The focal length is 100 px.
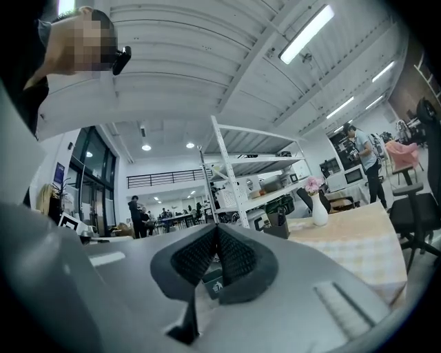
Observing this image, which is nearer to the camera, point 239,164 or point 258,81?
point 239,164

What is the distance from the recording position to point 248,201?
4.083 ft

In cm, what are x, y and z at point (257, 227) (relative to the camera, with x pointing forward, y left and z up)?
(101.7, -43.4, -58.7)

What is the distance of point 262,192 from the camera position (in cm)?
153.9

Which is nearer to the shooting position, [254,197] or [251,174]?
[254,197]

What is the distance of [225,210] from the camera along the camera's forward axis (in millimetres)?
1070

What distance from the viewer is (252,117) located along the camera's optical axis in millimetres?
2499

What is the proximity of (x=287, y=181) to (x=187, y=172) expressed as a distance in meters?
6.20

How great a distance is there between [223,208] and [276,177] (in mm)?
1075

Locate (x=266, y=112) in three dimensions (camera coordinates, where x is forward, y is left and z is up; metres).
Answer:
(2.378, -1.274, 1.612)

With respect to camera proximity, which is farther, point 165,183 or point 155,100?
point 165,183

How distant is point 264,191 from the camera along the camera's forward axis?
5.148 feet

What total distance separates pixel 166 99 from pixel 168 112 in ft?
0.76

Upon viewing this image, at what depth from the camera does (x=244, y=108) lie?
214.3cm

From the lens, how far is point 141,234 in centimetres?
285.1

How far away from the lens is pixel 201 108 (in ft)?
5.99

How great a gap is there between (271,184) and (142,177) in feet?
22.31
